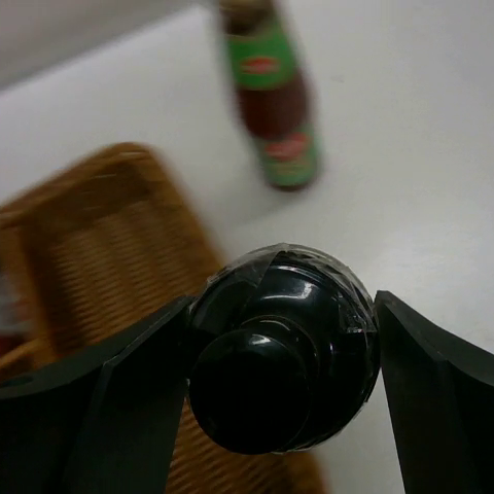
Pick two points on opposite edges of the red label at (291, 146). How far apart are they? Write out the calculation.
True size ≈ 2.7 cm
Edge pixels: (269, 156), (306, 141)
Size in the image = √((306 − 269)² + (156 − 141)²) = 40 px
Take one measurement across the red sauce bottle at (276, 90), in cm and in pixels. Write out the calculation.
True size ≈ 4.1 cm
Edge pixels: (237, 99), (306, 84)
Size in the image = √((306 − 237)² + (99 − 84)²) = 71 px
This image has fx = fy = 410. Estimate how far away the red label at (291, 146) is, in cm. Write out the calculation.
Depth = focal length × true size ÷ size in the image = 410 × 2.7 ÷ 40 = 27.7 cm
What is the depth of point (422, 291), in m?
0.294
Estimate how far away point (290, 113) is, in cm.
24.1
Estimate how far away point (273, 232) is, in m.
0.317
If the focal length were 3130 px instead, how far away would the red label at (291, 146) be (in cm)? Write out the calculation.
Depth = focal length × true size ÷ size in the image = 3130 × 2.7 ÷ 40 = 211.3 cm
